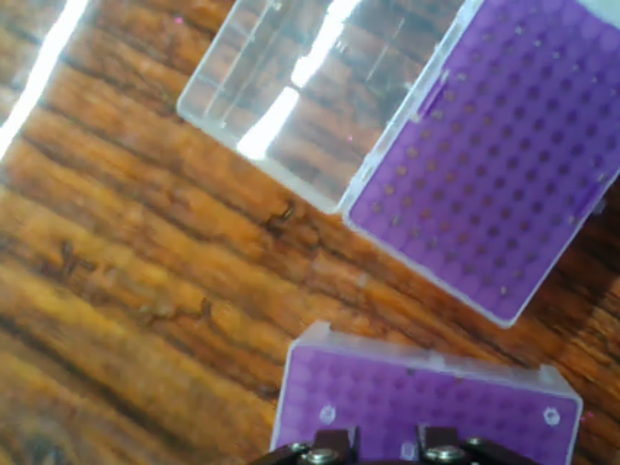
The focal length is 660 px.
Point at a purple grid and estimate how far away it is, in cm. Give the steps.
Location: (498, 172)
Edge pixels: (432, 91), (597, 202)
Span in the image = sqrt((597 - 432)^2 + (202 - 91)^2) = 199 px
Physical span ≈ 7.8 cm
Depth = focal length * physical span / span in the image = 660 * 7.8 / 199 = 25.9 cm
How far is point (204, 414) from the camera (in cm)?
32.4
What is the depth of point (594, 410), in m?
0.31
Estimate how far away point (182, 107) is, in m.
0.29
